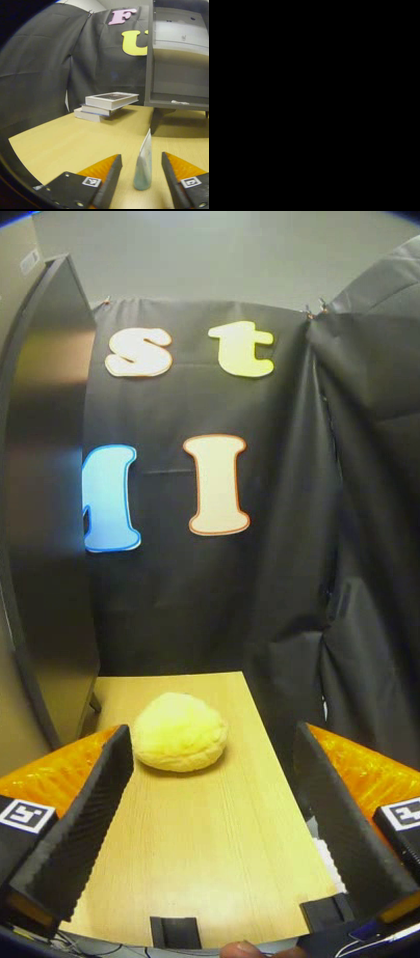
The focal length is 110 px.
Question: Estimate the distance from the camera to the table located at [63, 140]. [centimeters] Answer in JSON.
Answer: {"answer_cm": 35}

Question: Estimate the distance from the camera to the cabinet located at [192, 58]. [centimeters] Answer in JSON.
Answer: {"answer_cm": 26}

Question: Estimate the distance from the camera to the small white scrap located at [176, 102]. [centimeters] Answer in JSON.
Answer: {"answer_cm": 28}

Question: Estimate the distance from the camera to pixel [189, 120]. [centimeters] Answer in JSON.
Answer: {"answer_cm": 42}

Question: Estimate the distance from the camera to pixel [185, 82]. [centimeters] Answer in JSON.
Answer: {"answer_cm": 45}

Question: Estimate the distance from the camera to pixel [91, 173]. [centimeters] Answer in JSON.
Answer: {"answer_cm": 9}

